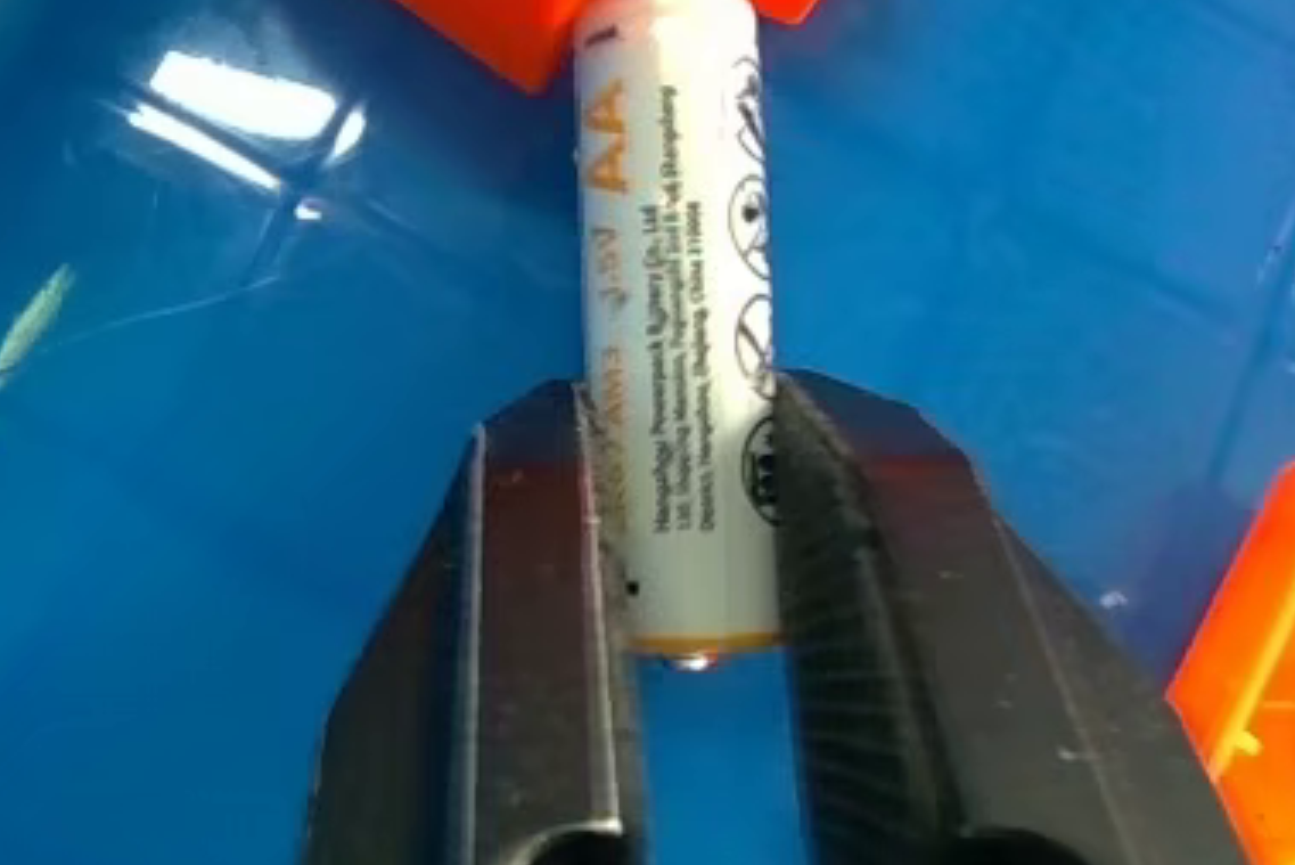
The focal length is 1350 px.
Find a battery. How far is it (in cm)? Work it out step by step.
Position in the image: (671, 87)
Opposite edges: (584, 323), (769, 316)
Apparent span = √((769 - 584)² + (323 - 316)²) = 185 px
Physical span ≈ 1.3 cm
Depth = focal length × physical span / apparent span = 1350 × 1.3 / 185 = 9.5 cm
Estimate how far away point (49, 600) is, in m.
0.095
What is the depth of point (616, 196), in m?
0.099
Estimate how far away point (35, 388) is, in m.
0.099
